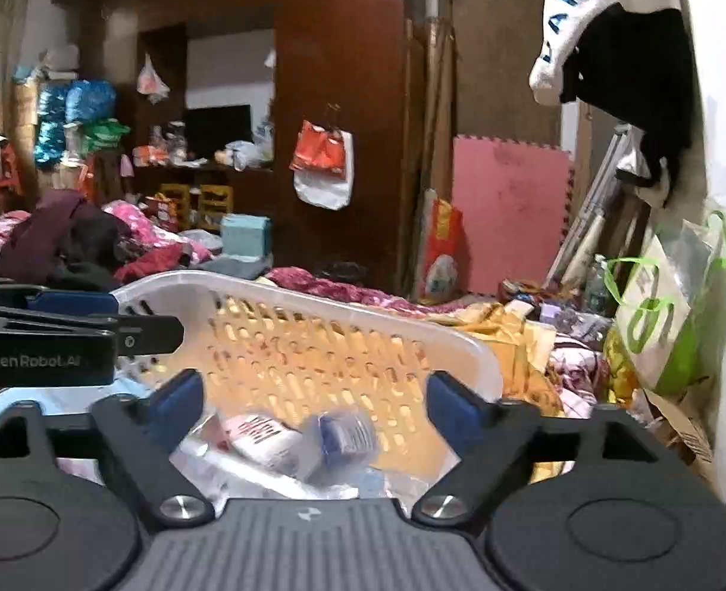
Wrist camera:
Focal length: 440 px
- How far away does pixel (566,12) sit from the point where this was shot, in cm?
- Approximately 81 cm.
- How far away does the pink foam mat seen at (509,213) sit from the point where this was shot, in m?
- Approximately 2.52 m.
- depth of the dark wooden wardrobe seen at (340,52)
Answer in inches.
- Approximately 84 in.
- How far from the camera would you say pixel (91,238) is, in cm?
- Approximately 103 cm.
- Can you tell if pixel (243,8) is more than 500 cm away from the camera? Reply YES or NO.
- NO.
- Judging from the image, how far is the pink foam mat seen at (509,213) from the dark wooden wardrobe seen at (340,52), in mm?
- Approximately 1338 mm.
